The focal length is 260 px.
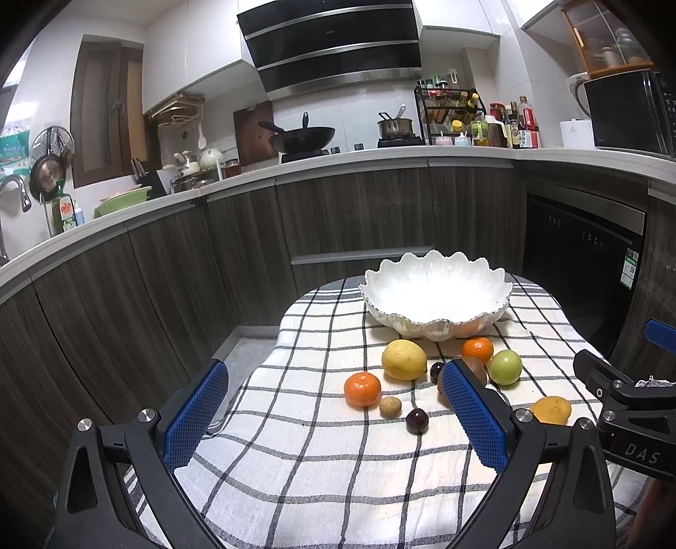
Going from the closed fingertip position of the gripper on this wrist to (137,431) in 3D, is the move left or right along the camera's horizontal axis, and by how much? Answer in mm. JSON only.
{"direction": "left", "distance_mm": 58}

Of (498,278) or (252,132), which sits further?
(252,132)

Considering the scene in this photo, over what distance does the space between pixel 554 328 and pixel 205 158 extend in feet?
6.102

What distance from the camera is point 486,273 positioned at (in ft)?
1.543

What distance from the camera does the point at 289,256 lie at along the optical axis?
110.9 cm

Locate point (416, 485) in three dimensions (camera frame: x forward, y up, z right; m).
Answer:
(0.189, -0.194, 0.080)

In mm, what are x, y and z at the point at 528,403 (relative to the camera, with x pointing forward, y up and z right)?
(236, -149, 246)

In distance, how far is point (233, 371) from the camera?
1.118 metres

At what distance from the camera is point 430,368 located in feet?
1.133

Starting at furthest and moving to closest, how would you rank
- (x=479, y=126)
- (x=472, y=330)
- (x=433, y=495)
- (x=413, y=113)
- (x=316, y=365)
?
1. (x=413, y=113)
2. (x=479, y=126)
3. (x=316, y=365)
4. (x=472, y=330)
5. (x=433, y=495)

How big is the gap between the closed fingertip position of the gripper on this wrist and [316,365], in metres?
0.278

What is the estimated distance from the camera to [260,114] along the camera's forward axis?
4.456ft

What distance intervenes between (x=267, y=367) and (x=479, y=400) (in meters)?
0.374

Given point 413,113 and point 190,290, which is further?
point 413,113

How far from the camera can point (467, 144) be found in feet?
3.233

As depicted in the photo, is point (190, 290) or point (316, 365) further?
point (190, 290)

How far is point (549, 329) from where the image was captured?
345 mm

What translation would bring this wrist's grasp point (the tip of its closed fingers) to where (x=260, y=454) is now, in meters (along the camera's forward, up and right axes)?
(0.116, -0.160, -0.085)

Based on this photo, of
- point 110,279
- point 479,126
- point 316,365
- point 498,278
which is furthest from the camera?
point 479,126

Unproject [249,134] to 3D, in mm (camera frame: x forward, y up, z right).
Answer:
(1417, 980, -551)

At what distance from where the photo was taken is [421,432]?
0.249 meters

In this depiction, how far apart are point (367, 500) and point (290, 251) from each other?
1.003 meters

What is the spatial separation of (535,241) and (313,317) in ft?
2.847

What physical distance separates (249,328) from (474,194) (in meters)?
1.243

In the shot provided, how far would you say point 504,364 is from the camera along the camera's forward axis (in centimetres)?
27.1

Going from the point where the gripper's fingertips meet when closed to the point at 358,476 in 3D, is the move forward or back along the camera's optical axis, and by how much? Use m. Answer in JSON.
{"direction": "forward", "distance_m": 0.081}

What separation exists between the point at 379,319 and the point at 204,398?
1.155 ft
